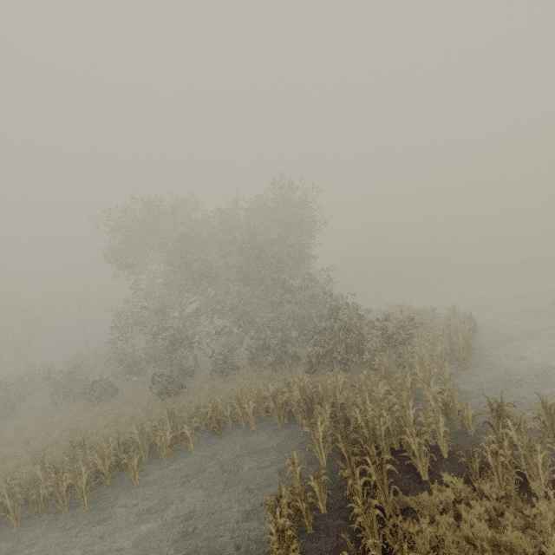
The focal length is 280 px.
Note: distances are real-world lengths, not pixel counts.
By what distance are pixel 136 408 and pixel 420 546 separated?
1886 cm

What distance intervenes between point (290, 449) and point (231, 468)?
2.55 m

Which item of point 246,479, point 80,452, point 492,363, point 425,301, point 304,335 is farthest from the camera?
point 425,301

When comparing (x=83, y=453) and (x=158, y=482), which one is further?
(x=83, y=453)

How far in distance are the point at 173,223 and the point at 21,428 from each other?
20.3 metres

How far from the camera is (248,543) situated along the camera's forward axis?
7.80m

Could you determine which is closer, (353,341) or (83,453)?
(83,453)

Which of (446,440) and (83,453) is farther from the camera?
(83,453)

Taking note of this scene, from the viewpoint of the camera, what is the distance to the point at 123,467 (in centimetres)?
1266

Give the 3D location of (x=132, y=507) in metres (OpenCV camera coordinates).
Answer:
(-5.42, 8.59, 10.35)

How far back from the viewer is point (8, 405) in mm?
24688

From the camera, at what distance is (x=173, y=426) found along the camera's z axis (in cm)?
1395

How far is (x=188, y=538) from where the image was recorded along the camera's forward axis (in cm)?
845

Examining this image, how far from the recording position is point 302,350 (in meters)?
25.6

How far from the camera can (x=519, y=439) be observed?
7.82m

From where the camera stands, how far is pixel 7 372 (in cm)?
3481

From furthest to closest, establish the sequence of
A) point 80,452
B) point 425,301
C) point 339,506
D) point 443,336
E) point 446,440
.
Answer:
point 425,301, point 443,336, point 80,452, point 446,440, point 339,506

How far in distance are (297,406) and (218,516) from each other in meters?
5.35

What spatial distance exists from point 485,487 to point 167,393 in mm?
20009

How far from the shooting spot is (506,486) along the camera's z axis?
705cm
